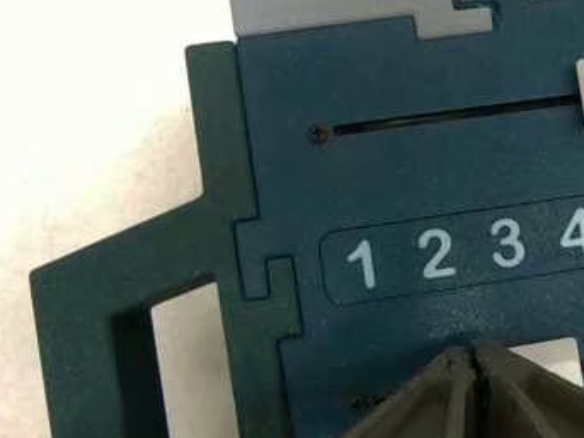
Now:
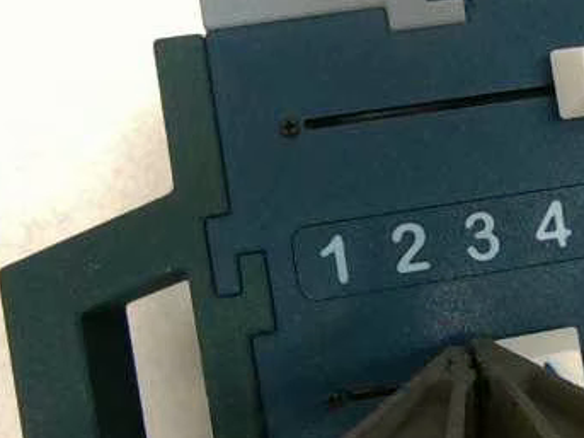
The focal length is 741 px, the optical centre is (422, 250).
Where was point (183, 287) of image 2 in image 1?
[210, 290]
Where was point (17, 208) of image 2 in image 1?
[40, 211]
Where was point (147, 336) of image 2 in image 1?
[175, 338]
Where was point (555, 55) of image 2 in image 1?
[582, 64]
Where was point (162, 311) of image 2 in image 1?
[190, 313]
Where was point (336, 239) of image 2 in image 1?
[363, 244]
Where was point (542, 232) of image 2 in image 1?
[566, 239]
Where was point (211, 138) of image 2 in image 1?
[241, 143]
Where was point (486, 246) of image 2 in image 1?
[511, 252]
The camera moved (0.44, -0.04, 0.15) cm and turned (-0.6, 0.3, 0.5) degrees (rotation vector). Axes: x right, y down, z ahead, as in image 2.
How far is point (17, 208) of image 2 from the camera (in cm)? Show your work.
Same point in image 1: (40, 211)
Lens distortion: small
Without the rotation = (40, 211) rotated by (0.6, -0.3, -0.5) degrees = (34, 206)
Shift in x = 34 - 17 = 17 px
Pixels from centre = 34 - 422 = -388 px
Depth = (focal length * move right - pixels from centre * move ahead) / shift = (741 * 0.44 - (-388) * 0.15) / 17 = (326.04 - (-58.2)) / 17 = 384.24 / 17 = 22.6 cm
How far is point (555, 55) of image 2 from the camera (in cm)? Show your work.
Same point in image 1: (582, 64)
Lens distortion: small
Without the rotation = (582, 64) rotated by (0.6, -0.3, -0.5) degrees = (577, 55)
Shift in x = 577 - 555 = 22 px
Pixels from centre = 577 - 422 = 155 px
Depth = (focal length * move right - pixels from centre * move ahead) / shift = (741 * 0.44 - 155 * 0.15) / 22 = (326.04 - 23.25) / 22 = 302.79 / 22 = 13.8 cm
